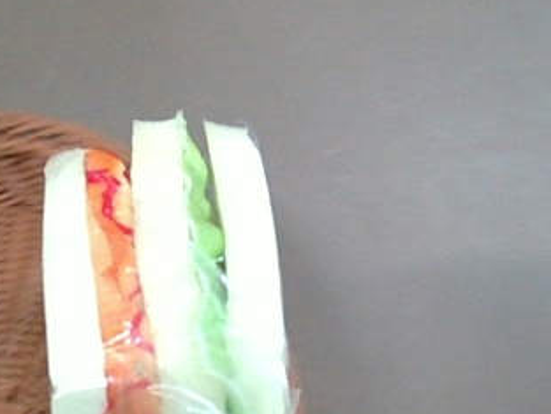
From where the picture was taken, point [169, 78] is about 0.351 meters away.
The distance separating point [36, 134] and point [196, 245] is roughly 0.181 meters.
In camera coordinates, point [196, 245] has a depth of 0.135 meters.
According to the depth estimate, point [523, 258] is 0.327 meters from the camera.
